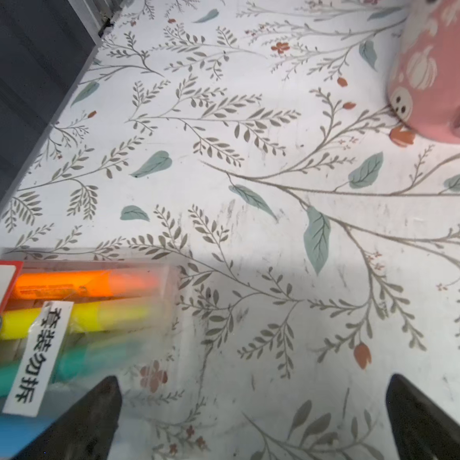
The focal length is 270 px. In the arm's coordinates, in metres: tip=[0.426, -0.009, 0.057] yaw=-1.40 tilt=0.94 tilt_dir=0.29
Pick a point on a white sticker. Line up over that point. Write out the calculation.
White sticker: pixel (38, 357)
Going straight down, the gripper lands at: (264, 390)
Error right in the picture ≈ -0.113 m
Error up in the picture ≈ 0.014 m
Picture right, in the arm's axes = (cos(yaw), sin(yaw)) = (cos(-1.40), sin(-1.40)) = (0.170, -0.985)
Picture up, in the arm's axes = (-sin(yaw), cos(yaw)) = (0.985, 0.170)
Move = error right × picture right + error up × picture up = -0.113 × (0.170, -0.985) + 0.014 × (0.985, 0.170) = (-0.005, 0.114) m
New position = tip + move = (0.426, -0.009) + (-0.005, 0.114) = (0.421, 0.105) m
Distance to move = √((-0.005)² + 0.114²) = 0.114 m
Lined up before moving (within 0.02 m)? 0.114 ≥ 0.02, so no
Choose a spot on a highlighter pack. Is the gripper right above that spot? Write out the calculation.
Highlighter pack: pixel (102, 313)
Going straight down, the gripper lands at: (264, 390)
Error right in the picture ≈ -0.083 m
Error up in the picture ≈ 0.035 m
Picture right, in the arm's axes = (cos(yaw), sin(yaw)) = (cos(-1.40), sin(-1.40)) = (0.170, -0.985)
Picture up, in the arm's axes = (-sin(yaw), cos(yaw)) = (0.985, 0.170)
Move = error right × picture right + error up × picture up = -0.083 × (0.170, -0.985) + 0.035 × (0.985, 0.170) = (0.020, 0.088) m
New position = tip + move = (0.426, -0.009) + (0.020, 0.088) = (0.446, 0.079) m
Distance to move = √(0.020² + 0.088²) = 0.090 m
Lined up (within 0.02 m)? 0.090 ≥ 0.02, so no
